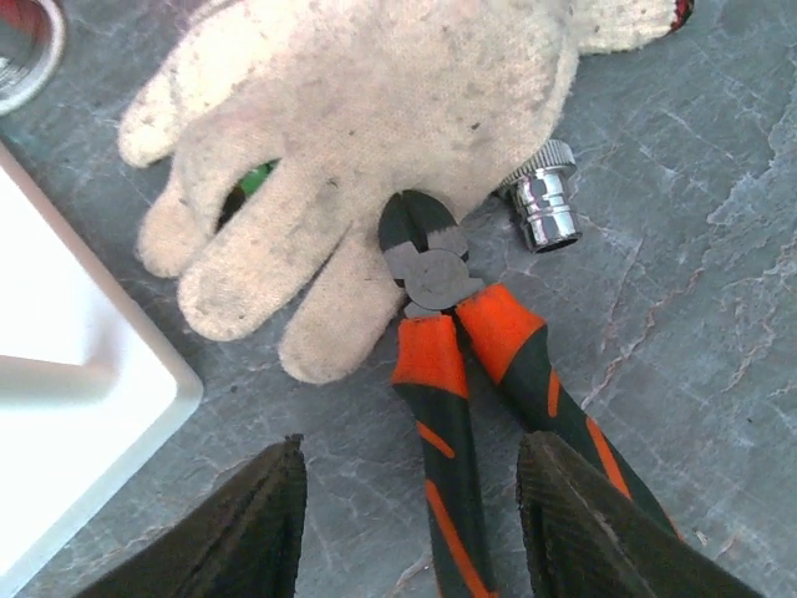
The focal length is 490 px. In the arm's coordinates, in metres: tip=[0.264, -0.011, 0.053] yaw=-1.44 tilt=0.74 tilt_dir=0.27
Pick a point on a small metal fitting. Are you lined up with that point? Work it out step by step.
Small metal fitting: at (546, 209)
Spot straight below the gripper: (415, 456)
Error right in the image ≈ 0.037 m
Error up in the image ≈ 0.065 m
Image right, in the arm's axes = (cos(yaw), sin(yaw)) = (cos(-1.44), sin(-1.44)) = (0.130, -0.991)
Image up, in the arm's axes = (-sin(yaw), cos(yaw)) = (0.991, 0.130)
Move = error right * image right + error up * image up = 0.037 * (0.130, -0.991) + 0.065 * (0.991, 0.130) = (0.069, -0.028) m
Target = tip + move = (0.264, -0.011) + (0.069, -0.028) = (0.333, -0.039) m
Length of the move = sqrt(0.069^2 + (-0.028)^2) = 0.074 m
Lined up (within 0.02 m)? 0.074 >= 0.02, so no
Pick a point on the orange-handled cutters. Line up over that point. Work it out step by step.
Orange-handled cutters: at (432, 354)
Spot straight below the gripper: (415, 456)
Error right in the image ≈ 0.005 m
Error up in the image ≈ 0.026 m
Image right, in the arm's axes = (cos(yaw), sin(yaw)) = (cos(-1.44), sin(-1.44)) = (0.130, -0.991)
Image up, in the arm's axes = (-sin(yaw), cos(yaw)) = (0.991, 0.130)
Move = error right * image right + error up * image up = 0.005 * (0.130, -0.991) + 0.026 * (0.991, 0.130) = (0.026, -0.002) m
Target = tip + move = (0.264, -0.011) + (0.026, -0.002) = (0.290, -0.013) m
Length of the move = sqrt(0.026^2 + (-0.002)^2) = 0.026 m
Lined up to begin with (within 0.02 m)? 0.026 >= 0.02, so no
